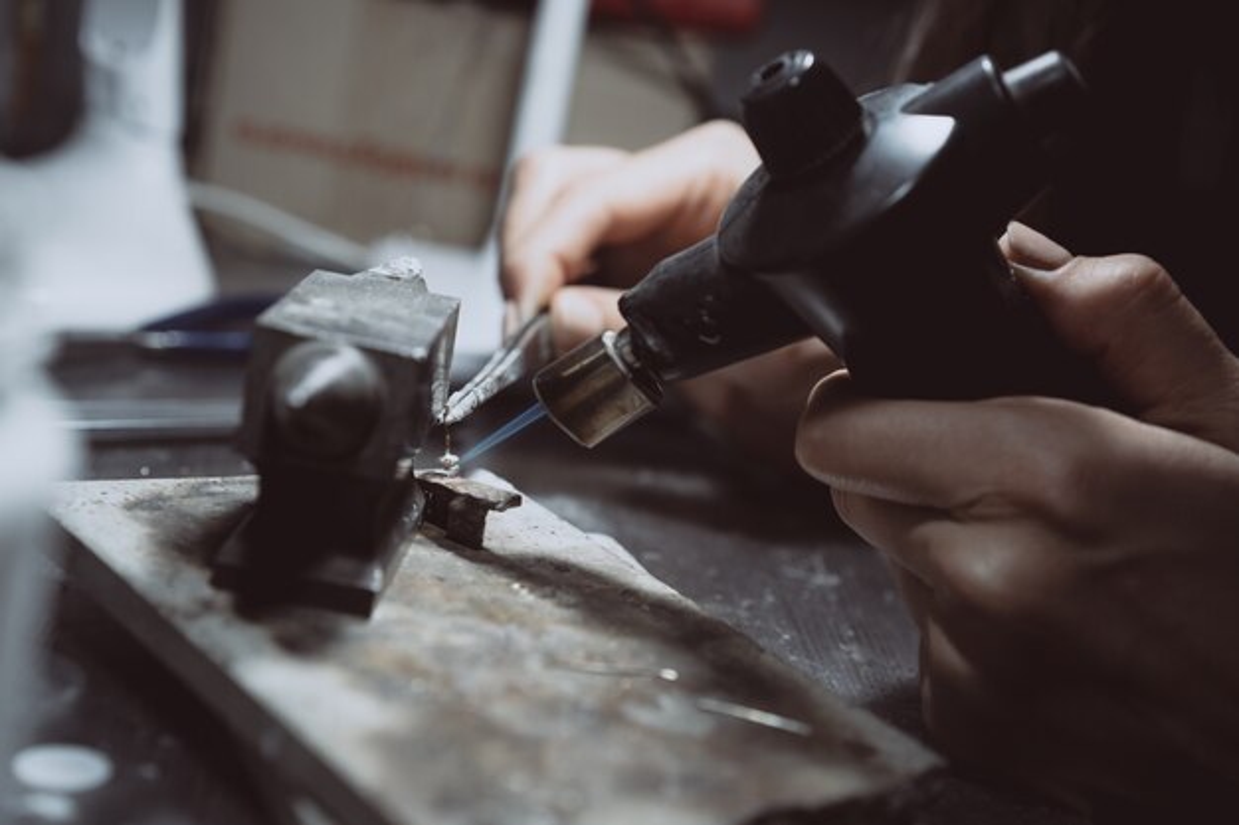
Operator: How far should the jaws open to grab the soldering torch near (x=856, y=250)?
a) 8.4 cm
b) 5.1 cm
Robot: a
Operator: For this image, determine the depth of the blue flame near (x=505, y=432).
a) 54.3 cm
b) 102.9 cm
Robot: a
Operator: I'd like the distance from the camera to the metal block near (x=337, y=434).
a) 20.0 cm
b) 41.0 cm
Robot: b
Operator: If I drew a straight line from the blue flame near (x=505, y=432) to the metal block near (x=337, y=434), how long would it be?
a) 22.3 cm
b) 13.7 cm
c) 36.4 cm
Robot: b
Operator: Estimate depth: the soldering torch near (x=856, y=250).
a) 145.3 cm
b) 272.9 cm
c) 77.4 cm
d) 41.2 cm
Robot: d
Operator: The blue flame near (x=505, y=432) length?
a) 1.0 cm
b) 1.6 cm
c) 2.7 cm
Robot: c
